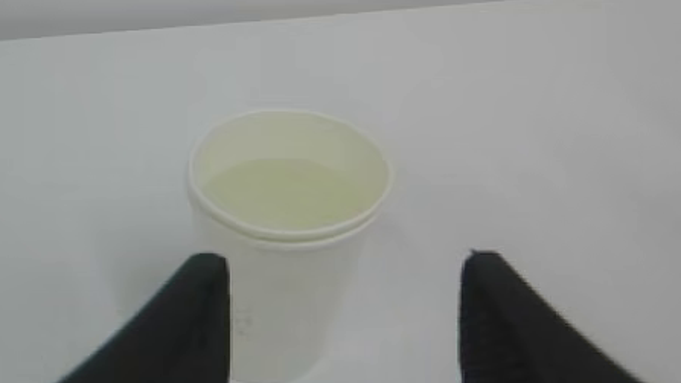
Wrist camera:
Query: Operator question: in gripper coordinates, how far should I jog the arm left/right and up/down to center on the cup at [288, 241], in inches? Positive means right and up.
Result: [-0.7, -2.0]
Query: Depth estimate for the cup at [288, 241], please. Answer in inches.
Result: 9.3
